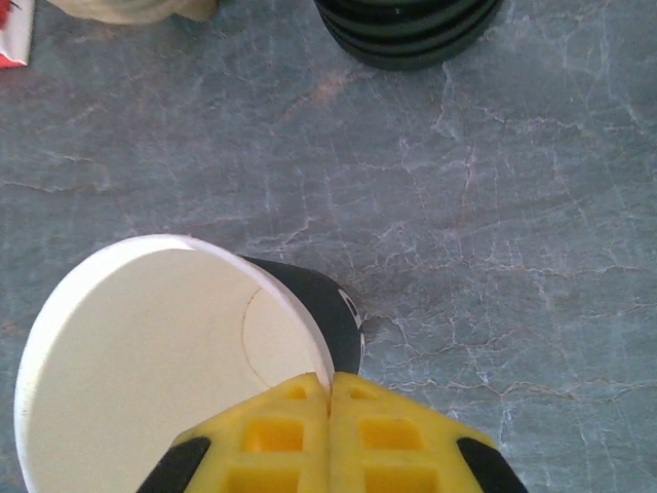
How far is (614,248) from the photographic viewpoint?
0.18 m

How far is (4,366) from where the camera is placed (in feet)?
0.91

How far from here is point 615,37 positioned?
0.591 ft

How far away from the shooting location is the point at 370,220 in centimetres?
20.8

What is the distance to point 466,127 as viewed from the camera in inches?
7.74

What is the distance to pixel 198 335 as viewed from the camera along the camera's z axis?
14.9 centimetres

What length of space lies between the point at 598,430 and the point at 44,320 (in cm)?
21.6

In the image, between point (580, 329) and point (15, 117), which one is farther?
point (15, 117)

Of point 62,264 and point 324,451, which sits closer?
point 324,451

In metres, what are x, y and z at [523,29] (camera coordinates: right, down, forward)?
(0.091, -0.103, 0.191)

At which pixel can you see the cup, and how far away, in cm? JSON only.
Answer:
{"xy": [154, 380], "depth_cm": 13.3}

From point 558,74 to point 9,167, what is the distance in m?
0.35

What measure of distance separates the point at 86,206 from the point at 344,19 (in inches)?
8.05

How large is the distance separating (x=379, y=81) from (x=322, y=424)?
0.18 meters

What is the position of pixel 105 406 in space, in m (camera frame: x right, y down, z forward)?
(-0.068, 0.049, 0.119)

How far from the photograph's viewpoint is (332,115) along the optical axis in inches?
8.51

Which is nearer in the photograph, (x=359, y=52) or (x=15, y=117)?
(x=359, y=52)

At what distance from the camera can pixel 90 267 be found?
10.3 cm
